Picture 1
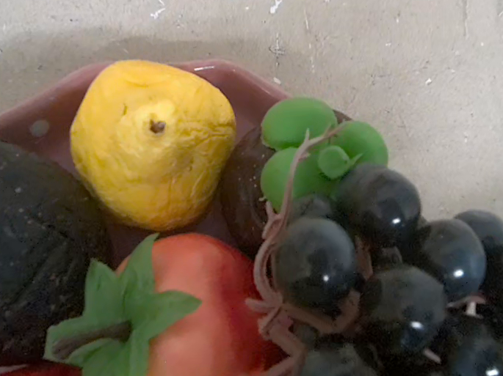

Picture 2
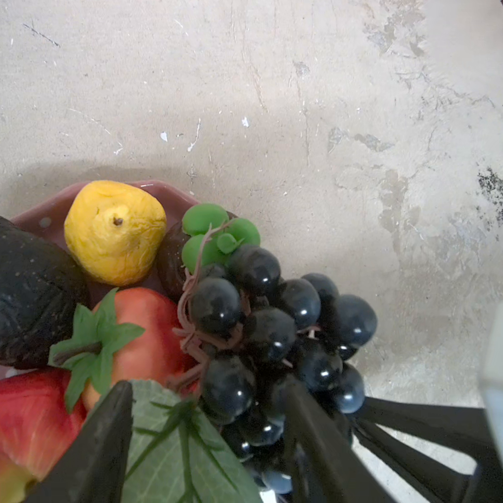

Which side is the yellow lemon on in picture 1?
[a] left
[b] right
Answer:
a
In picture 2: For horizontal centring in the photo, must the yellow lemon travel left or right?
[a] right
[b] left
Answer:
a
